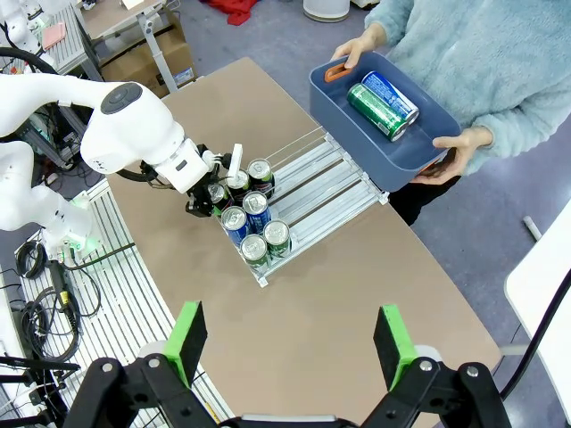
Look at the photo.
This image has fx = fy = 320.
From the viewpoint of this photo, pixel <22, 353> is 74.5 cm away.
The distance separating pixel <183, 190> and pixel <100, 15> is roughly 161.3 cm.
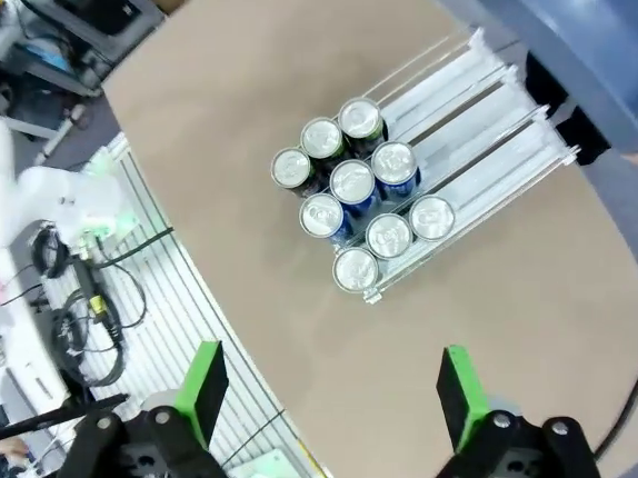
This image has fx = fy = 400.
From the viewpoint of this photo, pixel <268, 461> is 74.0 cm away.
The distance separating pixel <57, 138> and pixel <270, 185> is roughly 188.4 cm.
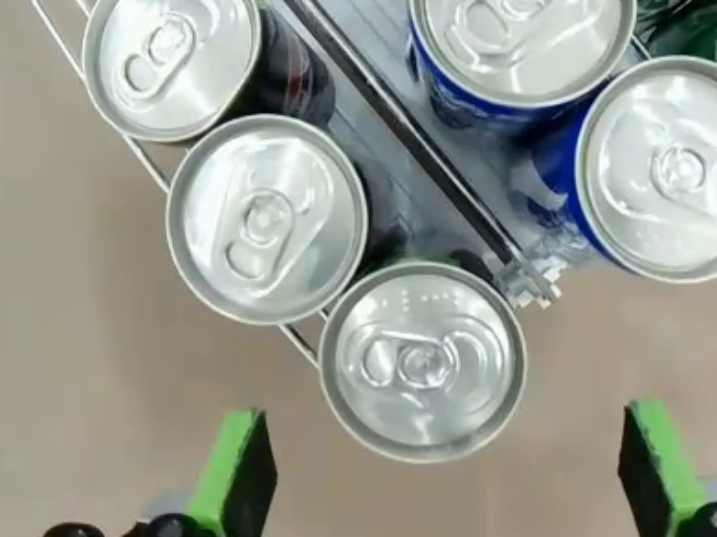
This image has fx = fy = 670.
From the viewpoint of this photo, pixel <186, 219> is 16.7 cm away.
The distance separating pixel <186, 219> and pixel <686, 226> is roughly 12.3 cm.
